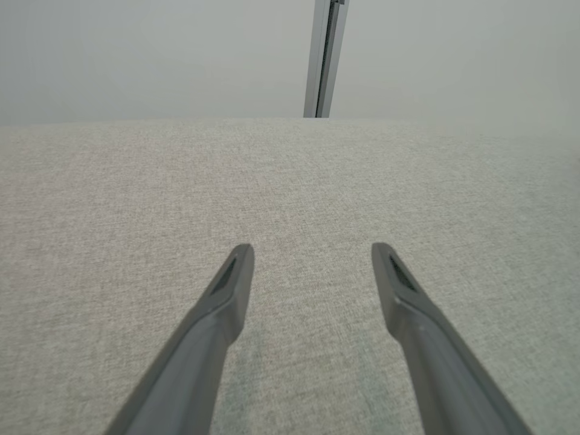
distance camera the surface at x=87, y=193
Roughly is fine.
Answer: Looks like 8 inches.
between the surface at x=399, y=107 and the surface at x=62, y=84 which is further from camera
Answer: I'd go with the surface at x=399, y=107.
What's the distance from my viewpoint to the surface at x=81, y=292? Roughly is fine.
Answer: The camera is 6 inches from the surface at x=81, y=292.
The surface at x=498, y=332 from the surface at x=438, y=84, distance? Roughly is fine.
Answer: About 29 inches.
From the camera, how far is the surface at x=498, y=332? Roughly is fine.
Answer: Around 5 inches.
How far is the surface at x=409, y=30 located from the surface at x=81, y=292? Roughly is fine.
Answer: Just about 28 inches.
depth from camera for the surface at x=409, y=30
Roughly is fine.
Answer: Somewhere near 24 inches.
